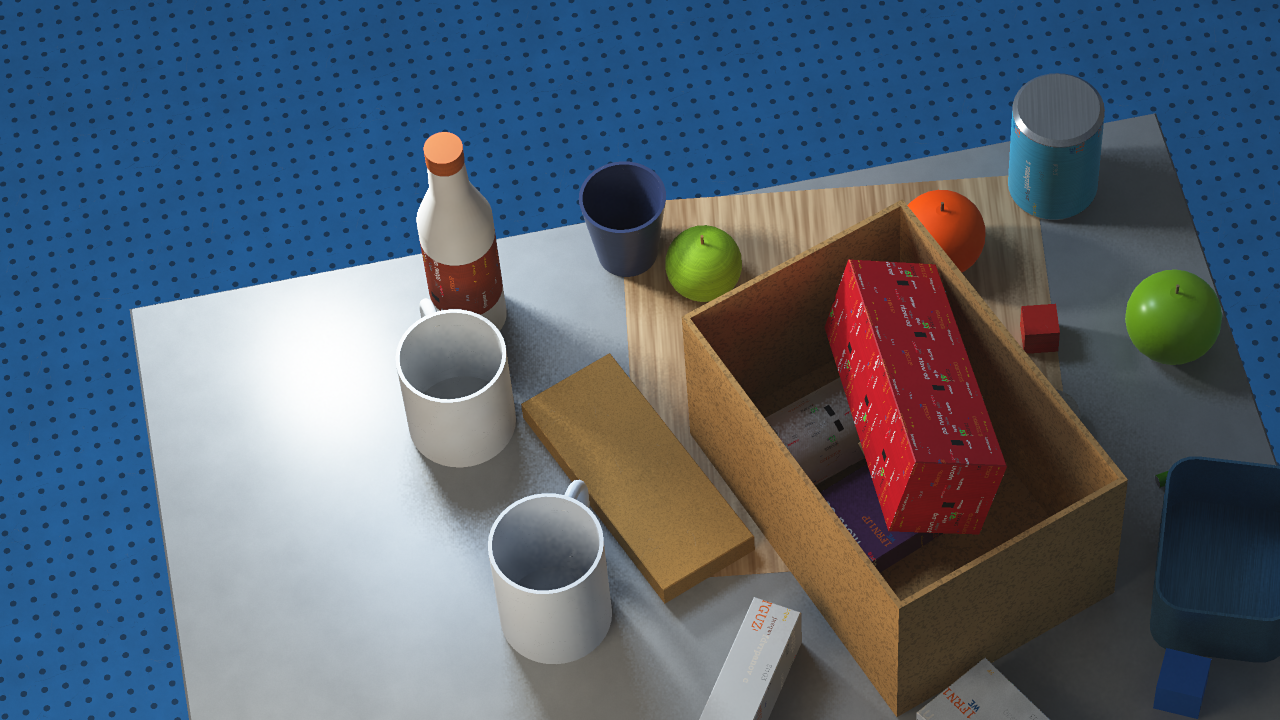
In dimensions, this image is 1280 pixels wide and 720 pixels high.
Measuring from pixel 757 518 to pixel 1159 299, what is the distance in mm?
362

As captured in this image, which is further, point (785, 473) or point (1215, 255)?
point (1215, 255)

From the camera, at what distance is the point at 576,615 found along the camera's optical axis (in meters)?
2.73

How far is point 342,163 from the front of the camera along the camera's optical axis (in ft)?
13.05

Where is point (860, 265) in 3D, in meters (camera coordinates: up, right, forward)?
(0.072, 0.168, 2.756)

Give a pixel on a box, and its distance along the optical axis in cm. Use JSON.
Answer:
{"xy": [914, 398], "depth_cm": 265.5}

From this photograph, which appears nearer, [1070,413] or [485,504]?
[1070,413]

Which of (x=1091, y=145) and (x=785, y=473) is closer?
(x=785, y=473)

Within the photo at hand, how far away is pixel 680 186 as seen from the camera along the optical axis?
3.94m

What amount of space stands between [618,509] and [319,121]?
50.78 inches

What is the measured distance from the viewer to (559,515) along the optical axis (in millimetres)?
2755

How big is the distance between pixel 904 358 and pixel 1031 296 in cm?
28.8

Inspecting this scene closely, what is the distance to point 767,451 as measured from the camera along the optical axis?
2.71m

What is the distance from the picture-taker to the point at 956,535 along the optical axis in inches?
111.06

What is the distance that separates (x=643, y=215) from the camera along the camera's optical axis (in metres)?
2.98

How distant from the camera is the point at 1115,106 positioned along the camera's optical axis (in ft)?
13.02

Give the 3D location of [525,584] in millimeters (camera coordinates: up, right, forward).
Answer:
(-175, -89, 2816)

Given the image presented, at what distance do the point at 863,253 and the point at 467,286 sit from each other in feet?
1.04
